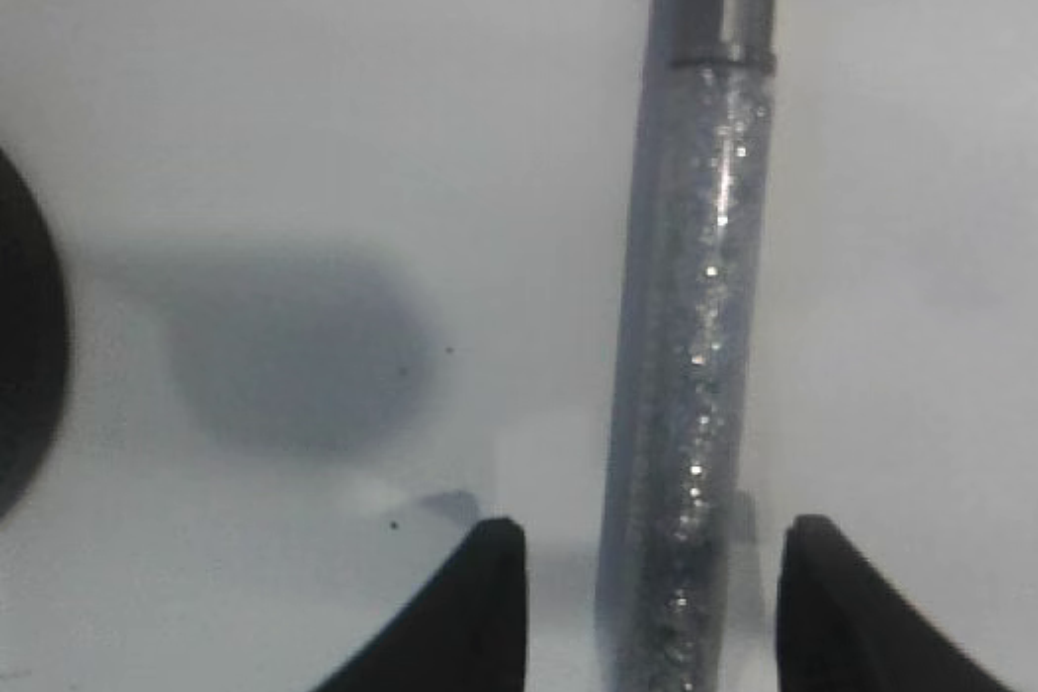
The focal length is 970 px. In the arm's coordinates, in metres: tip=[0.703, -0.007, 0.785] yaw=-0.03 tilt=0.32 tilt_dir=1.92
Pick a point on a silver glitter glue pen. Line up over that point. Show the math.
Silver glitter glue pen: at (692, 402)
Where the gripper would land: (659, 559)
Gap right in the image ~ 0.004 m
Gap up in the image ~ 0.021 m
Image right, in the arm's axes = (cos(yaw), sin(yaw)) = (cos(-0.03), sin(-0.03)) = (1.000, -0.030)
Image up, in the arm's axes = (-sin(yaw), cos(yaw)) = (0.030, 1.000)
Move = gap right * image right + gap up * image up = 0.004 * (1.000, -0.030) + 0.021 * (0.030, 1.000) = (0.005, 0.021) m
Goal = tip + move = (0.703, -0.007) + (0.005, 0.021) = (0.708, 0.014) m
Distance to move = sqrt(0.005**2 + 0.021**2) = 0.022 m
Lined up before moving (within 0.02 m)? 0.022 >= 0.02, so no
